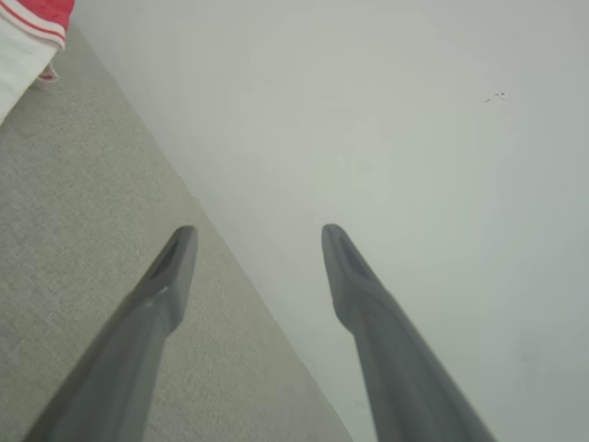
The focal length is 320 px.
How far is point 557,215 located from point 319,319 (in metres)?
0.559

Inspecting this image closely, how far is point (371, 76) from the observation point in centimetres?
55.2

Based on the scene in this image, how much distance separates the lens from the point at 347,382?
866 millimetres

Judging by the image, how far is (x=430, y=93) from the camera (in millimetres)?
568

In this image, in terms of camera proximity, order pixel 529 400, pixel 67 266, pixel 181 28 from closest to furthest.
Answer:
pixel 67 266 < pixel 181 28 < pixel 529 400

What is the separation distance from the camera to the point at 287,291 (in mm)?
735

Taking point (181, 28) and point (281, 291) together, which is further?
point (281, 291)

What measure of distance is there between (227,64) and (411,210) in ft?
1.484

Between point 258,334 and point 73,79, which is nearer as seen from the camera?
point 73,79

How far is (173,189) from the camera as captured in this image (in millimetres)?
391

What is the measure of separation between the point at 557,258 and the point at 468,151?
1.151 ft

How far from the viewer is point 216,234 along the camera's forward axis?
1.495 feet

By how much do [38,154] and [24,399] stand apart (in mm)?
162

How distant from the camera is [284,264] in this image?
70.4cm

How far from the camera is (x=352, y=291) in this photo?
0.080 meters

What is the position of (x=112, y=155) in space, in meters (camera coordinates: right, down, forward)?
(-0.180, -0.065, 0.296)

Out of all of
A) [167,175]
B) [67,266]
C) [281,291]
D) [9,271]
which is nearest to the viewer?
[9,271]

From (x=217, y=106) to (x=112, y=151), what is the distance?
29.6cm

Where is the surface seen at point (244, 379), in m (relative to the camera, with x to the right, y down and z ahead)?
(-0.055, 0.173, 0.342)

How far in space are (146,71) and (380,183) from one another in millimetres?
482

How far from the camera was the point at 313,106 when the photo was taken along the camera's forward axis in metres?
0.567

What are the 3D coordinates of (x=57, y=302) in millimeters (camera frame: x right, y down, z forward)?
(-146, 51, 181)
